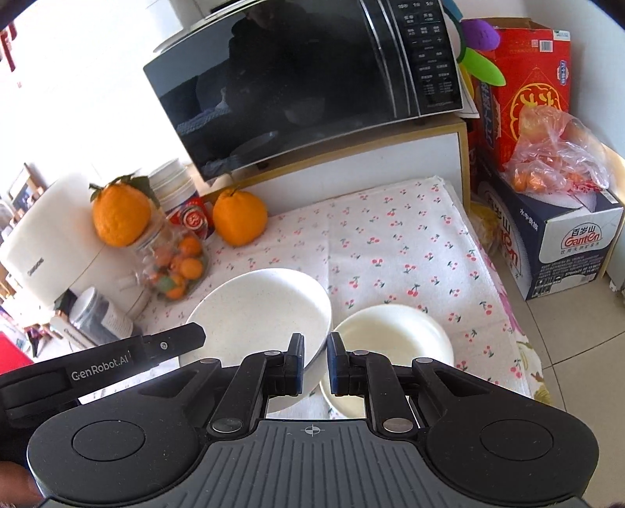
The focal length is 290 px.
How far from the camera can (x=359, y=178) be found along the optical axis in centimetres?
49.8

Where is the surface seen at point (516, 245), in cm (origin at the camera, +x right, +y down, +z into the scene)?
(46.1, -5.5, 54.7)

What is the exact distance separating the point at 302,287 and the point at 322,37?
1.157 feet

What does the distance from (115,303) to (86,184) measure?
0.221 meters

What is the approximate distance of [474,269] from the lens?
30.3cm

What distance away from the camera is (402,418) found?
0.058 m

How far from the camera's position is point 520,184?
0.457m

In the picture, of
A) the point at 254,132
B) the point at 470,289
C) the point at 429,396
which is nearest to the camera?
the point at 429,396

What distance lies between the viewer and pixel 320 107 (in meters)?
0.380

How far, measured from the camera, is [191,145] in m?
0.413

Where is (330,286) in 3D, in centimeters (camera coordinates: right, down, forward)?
(2.1, 2.2, 36.8)

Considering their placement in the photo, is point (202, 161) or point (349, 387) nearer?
point (349, 387)

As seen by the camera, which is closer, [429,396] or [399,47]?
[429,396]

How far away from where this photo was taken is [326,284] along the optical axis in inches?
14.60

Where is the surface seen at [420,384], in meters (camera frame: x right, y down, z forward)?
(0.032, 0.034, 0.078)

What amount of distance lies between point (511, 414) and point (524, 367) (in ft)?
0.730

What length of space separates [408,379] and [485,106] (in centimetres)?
66.8

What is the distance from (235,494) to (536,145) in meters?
0.661

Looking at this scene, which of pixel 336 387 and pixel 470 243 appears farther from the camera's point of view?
pixel 470 243

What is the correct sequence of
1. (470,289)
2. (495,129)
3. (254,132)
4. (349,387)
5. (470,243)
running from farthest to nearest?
(495,129) > (254,132) > (470,243) > (470,289) > (349,387)

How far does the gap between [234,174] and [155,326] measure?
321 mm

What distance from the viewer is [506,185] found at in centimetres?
51.0

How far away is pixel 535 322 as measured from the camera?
1.669 feet
